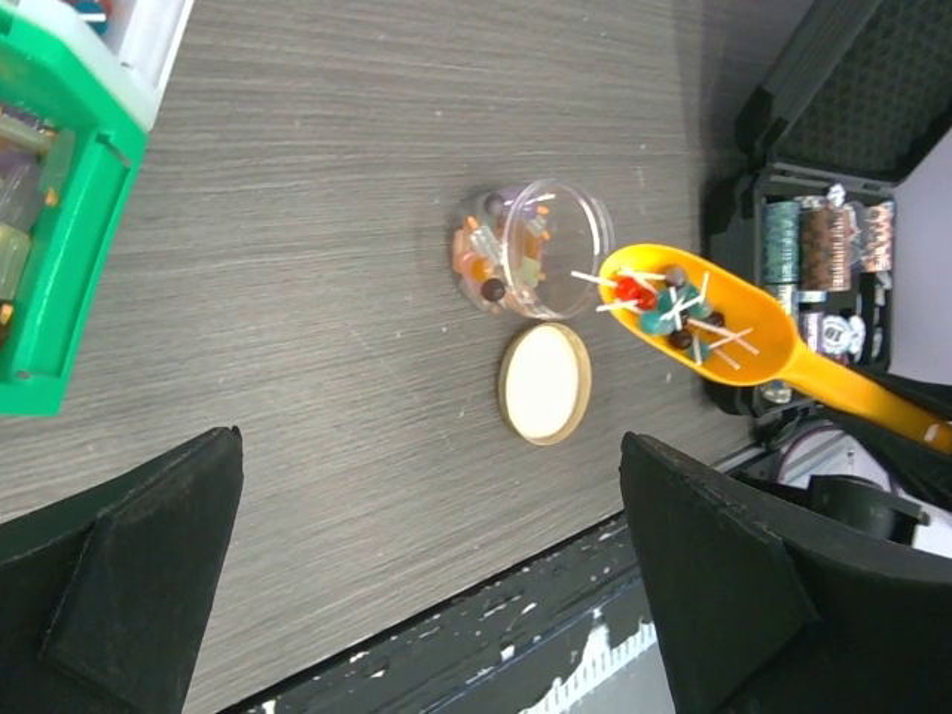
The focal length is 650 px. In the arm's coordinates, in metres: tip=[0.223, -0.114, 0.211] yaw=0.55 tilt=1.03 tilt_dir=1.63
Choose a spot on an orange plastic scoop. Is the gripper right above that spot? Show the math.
Orange plastic scoop: at (789, 363)
Going straight down, the gripper lands at: (175, 394)
Offset right in the picture: about 0.298 m
Offset up in the picture: about 0.014 m
Picture right, in the arm's axes = (cos(yaw), sin(yaw)) = (cos(0.55), sin(0.55)) = (0.853, 0.523)
Picture up, in the arm's axes = (-sin(yaw), cos(yaw)) = (-0.523, 0.853)
Move = offset right * picture right + offset up * picture up = 0.298 * (0.853, 0.523) + 0.014 * (-0.523, 0.853) = (0.247, 0.168) m
Goal = tip + move = (0.223, -0.114) + (0.247, 0.168) = (0.470, 0.054) m
Distance to move = sqrt(0.247^2 + 0.168^2) = 0.299 m
Lined up (within 0.02 m)? 0.299 >= 0.02, so no
